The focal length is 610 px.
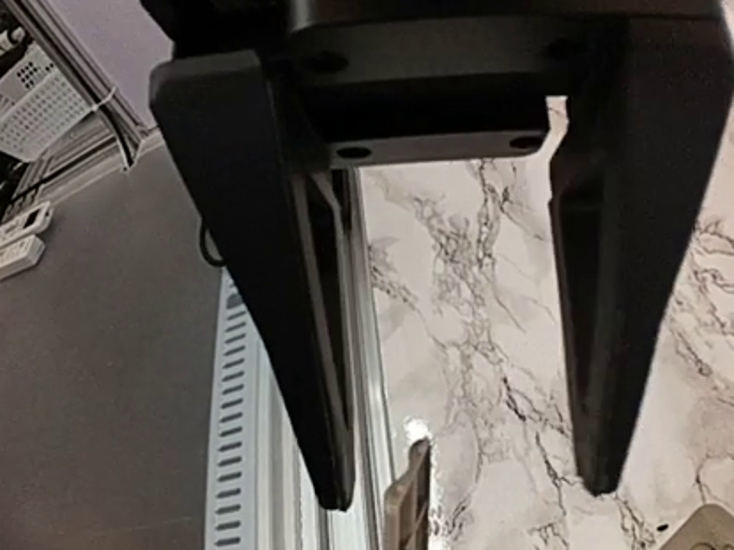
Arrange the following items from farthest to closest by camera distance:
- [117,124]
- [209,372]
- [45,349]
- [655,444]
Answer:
1. [117,124]
2. [45,349]
3. [209,372]
4. [655,444]

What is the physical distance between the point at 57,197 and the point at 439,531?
701 mm

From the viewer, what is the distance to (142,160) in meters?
0.701

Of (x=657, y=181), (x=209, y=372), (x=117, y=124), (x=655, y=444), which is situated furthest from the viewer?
(x=117, y=124)

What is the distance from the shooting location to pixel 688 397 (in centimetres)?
27.8

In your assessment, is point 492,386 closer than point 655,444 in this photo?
No

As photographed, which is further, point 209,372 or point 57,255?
point 57,255

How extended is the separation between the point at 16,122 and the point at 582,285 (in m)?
0.952

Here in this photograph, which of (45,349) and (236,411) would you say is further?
(45,349)

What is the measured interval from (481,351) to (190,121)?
0.286 meters

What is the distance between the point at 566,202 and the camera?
126mm

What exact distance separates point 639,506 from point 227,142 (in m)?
0.261

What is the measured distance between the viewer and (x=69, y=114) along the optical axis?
2.828ft

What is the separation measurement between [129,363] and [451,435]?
28.7 centimetres

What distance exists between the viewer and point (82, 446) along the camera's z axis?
1.446 feet

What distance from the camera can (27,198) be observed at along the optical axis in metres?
0.825

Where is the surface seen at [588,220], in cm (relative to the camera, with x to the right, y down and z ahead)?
(4.7, -1.2, 12.4)

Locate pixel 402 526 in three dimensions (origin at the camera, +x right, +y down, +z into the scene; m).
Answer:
(0.006, 0.040, 0.091)

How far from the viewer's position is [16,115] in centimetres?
81.0

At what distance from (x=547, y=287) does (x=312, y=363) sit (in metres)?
0.285

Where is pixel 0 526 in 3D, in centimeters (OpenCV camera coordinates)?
(-31.2, 21.2, 42.4)

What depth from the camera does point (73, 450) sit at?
44.3 centimetres

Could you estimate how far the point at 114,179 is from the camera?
710 millimetres
